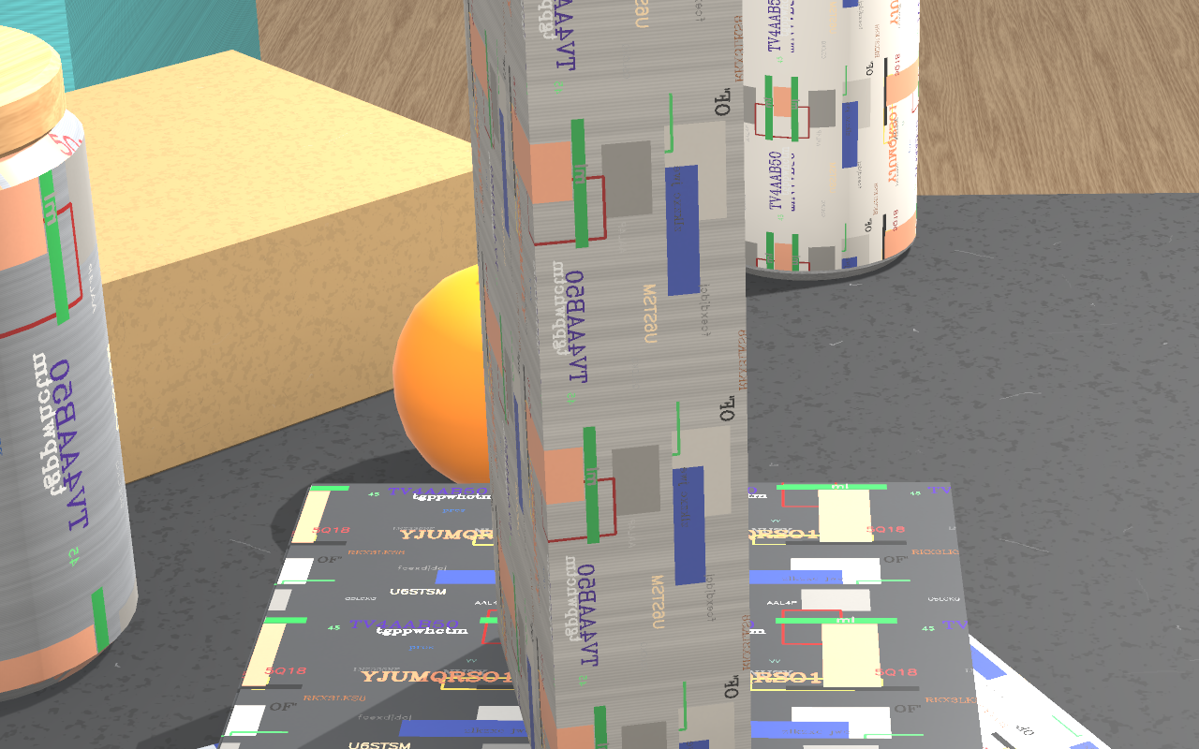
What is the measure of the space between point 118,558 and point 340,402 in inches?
5.86

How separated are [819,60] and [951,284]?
0.09m

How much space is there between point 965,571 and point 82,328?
23.8 centimetres

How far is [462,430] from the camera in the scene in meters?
0.74

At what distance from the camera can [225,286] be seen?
0.79m

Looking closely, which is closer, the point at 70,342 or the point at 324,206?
the point at 70,342

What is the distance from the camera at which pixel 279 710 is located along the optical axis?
1.877ft

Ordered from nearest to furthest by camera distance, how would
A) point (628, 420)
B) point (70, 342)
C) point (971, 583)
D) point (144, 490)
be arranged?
point (628, 420), point (70, 342), point (971, 583), point (144, 490)

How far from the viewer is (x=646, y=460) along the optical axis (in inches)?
19.16

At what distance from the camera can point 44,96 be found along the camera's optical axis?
64.0cm

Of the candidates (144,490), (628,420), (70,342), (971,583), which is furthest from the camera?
(144,490)

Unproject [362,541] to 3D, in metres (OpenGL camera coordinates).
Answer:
(-0.055, -0.039, -0.640)

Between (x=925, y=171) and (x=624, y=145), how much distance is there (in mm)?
2372

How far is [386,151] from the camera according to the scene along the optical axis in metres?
0.85

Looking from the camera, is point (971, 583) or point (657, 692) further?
point (971, 583)

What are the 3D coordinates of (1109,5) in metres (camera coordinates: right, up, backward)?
(0.614, 0.445, -3.310)

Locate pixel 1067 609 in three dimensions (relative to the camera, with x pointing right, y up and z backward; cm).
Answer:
(12.0, -6.0, -70.5)

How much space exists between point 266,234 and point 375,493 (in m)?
0.15

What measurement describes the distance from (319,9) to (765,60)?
2.58 metres

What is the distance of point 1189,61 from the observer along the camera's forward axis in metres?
3.10

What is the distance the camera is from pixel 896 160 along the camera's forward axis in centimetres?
90.3

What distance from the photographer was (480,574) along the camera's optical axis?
24.54 inches
